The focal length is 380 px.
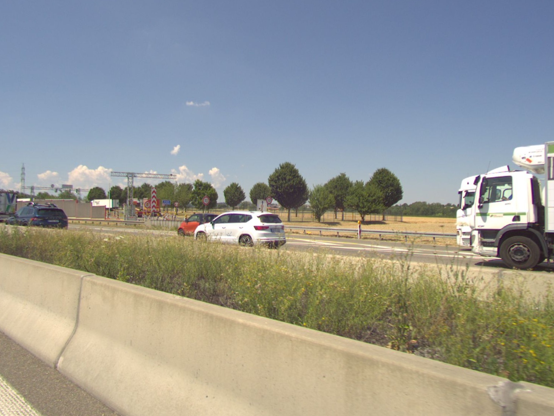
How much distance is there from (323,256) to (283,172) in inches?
2093

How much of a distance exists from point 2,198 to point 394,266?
52.8 meters

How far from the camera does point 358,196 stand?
7133cm

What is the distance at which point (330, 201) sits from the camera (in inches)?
2661

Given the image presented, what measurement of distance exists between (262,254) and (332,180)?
64.9 metres

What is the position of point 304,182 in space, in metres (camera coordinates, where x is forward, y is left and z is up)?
(67.52, -4.89, 4.38)

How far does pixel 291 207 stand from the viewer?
6907 cm

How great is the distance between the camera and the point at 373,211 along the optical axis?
7185 centimetres

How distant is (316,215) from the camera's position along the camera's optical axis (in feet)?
225

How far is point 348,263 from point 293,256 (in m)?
2.47

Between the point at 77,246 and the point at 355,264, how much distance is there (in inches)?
307

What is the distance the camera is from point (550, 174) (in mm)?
11208

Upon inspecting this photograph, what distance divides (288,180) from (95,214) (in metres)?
33.2

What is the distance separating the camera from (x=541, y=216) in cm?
1120

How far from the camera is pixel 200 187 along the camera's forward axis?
239 ft

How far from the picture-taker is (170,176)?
51.6 metres

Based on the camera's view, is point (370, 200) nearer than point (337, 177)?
Yes

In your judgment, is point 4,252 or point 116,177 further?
point 116,177

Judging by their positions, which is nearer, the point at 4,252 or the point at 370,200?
the point at 4,252

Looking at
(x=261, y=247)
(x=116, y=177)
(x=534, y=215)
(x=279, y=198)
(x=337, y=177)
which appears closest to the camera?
(x=534, y=215)

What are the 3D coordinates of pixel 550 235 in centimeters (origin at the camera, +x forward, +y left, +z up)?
(1163, -811, -79)

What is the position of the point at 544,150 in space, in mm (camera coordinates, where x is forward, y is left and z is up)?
(11489, -7889, 1645)

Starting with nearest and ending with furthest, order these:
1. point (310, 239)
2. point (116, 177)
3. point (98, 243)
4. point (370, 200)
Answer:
1. point (310, 239)
2. point (98, 243)
3. point (116, 177)
4. point (370, 200)
